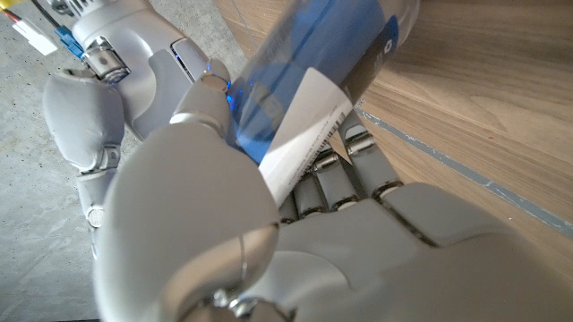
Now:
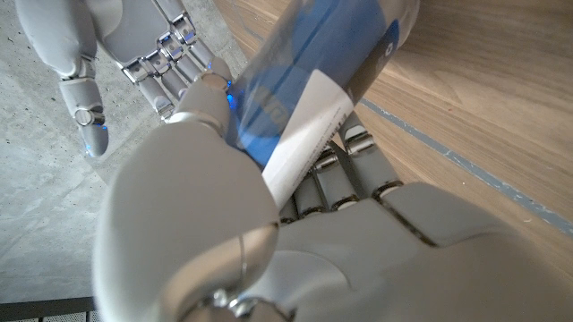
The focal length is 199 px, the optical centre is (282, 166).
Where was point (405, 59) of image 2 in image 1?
[433, 84]
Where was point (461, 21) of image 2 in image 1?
[504, 43]
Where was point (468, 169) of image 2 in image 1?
[515, 203]
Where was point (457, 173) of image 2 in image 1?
[501, 206]
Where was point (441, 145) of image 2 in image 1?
[479, 175]
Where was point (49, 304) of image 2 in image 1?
out of view
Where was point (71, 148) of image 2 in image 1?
hidden
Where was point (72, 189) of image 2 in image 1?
hidden
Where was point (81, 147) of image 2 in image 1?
hidden
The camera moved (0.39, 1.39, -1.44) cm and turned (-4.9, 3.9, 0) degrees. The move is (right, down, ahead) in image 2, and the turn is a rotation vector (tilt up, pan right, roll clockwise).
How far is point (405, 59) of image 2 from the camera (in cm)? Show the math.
In image 1: (433, 84)
Lens distortion: small, but non-square pixels can throw off triangulation
Depth by eye ~ 21.2 cm
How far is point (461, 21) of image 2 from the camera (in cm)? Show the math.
In image 1: (504, 43)
Lens distortion: small, but non-square pixels can throw off triangulation
Depth by eye ~ 15.0 cm
